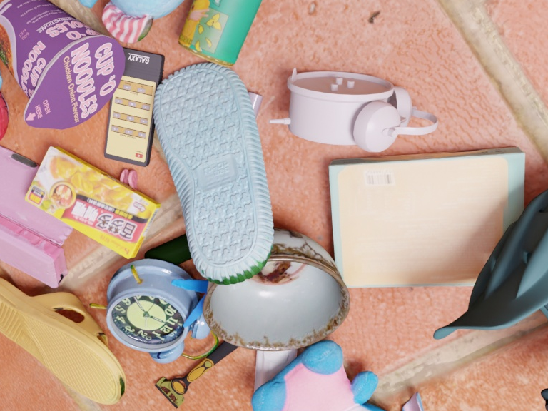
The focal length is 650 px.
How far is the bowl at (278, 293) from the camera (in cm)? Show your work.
Edge pixels: (221, 339), (326, 251)
Physical size parallel to the image plane ≈ 15.5 cm
Size in the image = √((326 − 221)² + (339 − 251)²) = 137 px
Depth = focal length × physical size / size in the image = 650 × 15.5 / 137 = 73.5 cm
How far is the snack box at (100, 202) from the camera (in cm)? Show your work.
Edge pixels: (36, 171), (146, 233)
Physical size parallel to the image plane ≈ 15.3 cm
Size in the image = √((146 − 36)² + (233 − 171)²) = 126 px
Depth = focal length × physical size / size in the image = 650 × 15.3 / 126 = 78.9 cm
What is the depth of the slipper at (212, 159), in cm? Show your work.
Edge pixels: (189, 66), (249, 278)
Physical size parallel to the image plane ≈ 23.8 cm
Size in the image = √((249 − 189)² + (278 − 66)²) = 220 px
Depth = focal length × physical size / size in the image = 650 × 23.8 / 220 = 70.3 cm
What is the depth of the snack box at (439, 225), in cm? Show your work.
Edge pixels: (330, 206), (523, 206)
Physical size parallel to the image plane ≈ 20.9 cm
Size in the image = 523 − 330 = 193 px
Depth = focal length × physical size / size in the image = 650 × 20.9 / 193 = 70.4 cm
